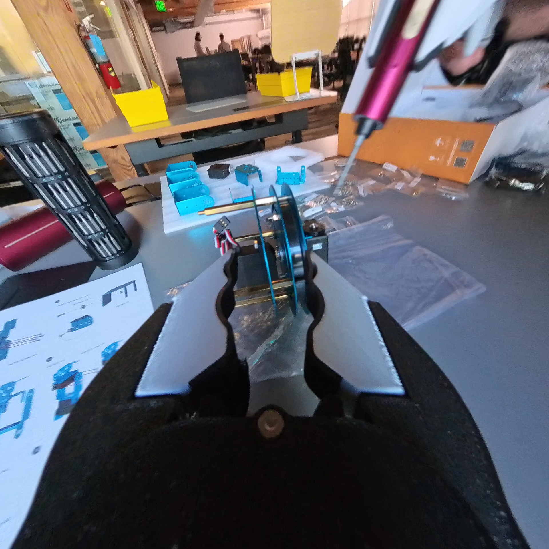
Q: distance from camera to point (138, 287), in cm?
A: ~29.4 centimeters.
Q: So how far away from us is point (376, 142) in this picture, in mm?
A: ~471 millimeters.
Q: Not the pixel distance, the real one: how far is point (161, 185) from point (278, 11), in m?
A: ~1.005 meters.
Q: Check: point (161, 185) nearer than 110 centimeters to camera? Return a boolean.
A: True
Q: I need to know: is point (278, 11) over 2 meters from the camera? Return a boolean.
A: False
